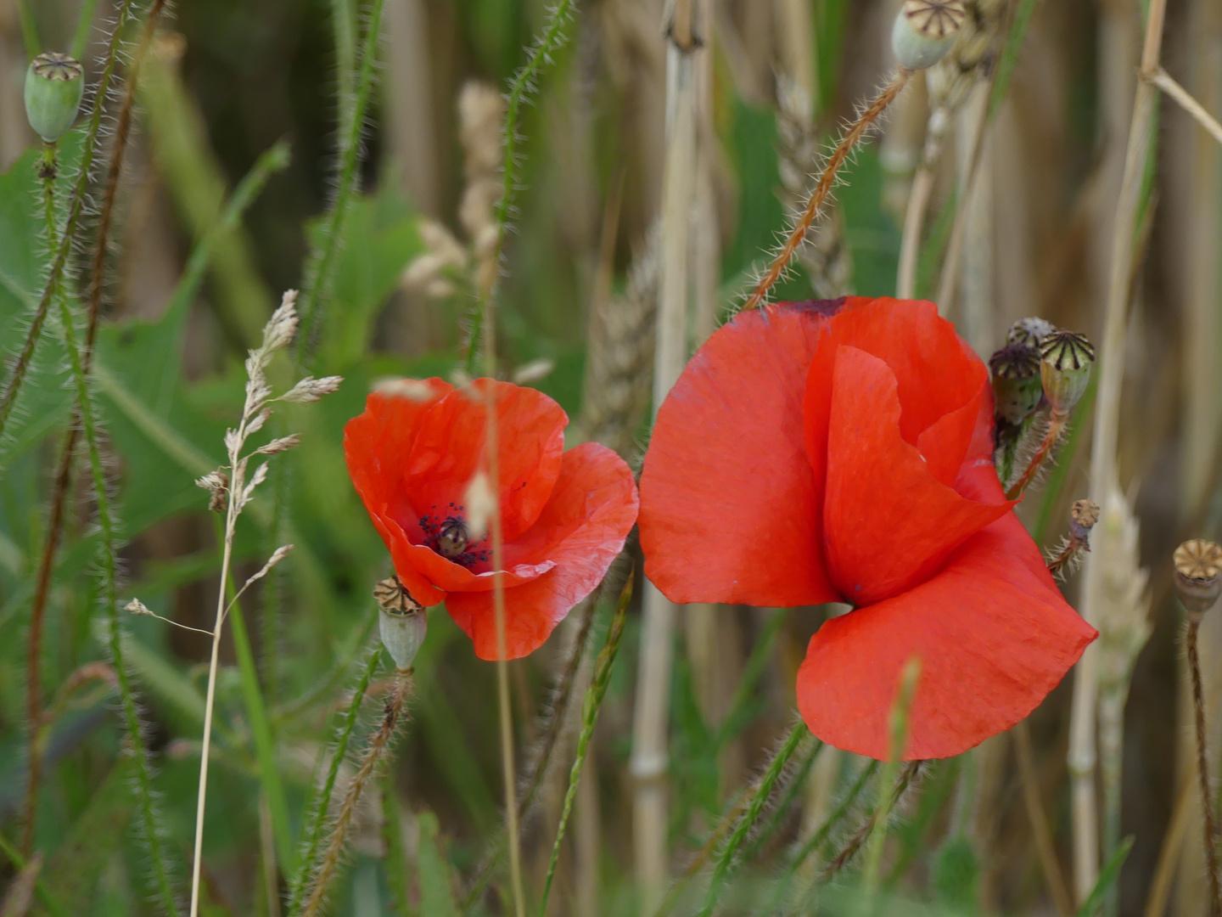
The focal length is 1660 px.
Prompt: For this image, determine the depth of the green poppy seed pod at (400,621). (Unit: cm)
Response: 25.4cm

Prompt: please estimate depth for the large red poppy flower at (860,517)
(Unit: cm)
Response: 25.4cm

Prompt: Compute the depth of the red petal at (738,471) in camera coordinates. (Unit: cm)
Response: 26.5cm

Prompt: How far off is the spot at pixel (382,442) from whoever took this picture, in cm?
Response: 26.1cm

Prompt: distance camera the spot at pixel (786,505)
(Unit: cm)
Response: 26.5cm

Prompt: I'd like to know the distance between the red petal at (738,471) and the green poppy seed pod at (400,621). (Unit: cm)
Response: 5.8cm

